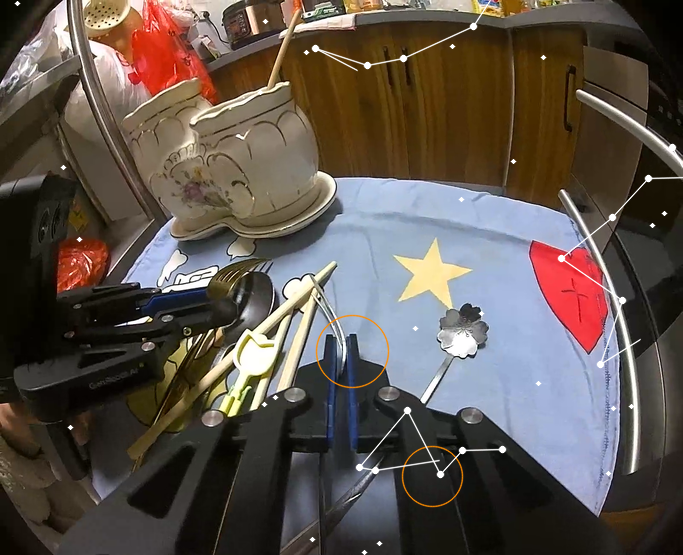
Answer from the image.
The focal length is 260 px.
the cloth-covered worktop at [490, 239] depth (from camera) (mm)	163
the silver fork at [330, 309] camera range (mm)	157
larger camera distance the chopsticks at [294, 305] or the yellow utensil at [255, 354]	chopsticks
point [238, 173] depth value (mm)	153
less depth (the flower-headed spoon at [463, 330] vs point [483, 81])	flower-headed spoon at [463, 330]
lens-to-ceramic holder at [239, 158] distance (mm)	147
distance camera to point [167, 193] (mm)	182
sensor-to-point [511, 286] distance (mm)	138
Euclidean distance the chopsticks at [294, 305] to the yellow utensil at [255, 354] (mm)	40
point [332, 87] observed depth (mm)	775
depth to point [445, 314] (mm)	140
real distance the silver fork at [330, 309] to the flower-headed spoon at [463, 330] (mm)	78
